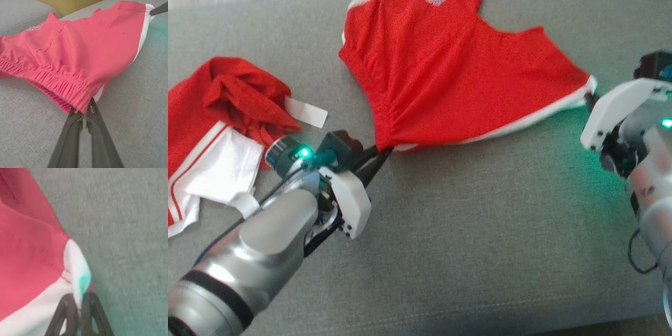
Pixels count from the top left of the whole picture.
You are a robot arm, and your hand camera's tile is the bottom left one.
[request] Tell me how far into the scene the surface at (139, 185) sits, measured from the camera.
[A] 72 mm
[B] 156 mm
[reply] B
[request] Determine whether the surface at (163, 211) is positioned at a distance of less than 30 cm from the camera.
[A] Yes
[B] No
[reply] A
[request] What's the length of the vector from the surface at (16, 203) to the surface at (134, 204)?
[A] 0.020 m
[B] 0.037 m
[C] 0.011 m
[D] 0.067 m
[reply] D
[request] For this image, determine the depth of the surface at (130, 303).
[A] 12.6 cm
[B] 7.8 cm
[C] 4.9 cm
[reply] A
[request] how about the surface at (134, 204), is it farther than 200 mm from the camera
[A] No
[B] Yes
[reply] A
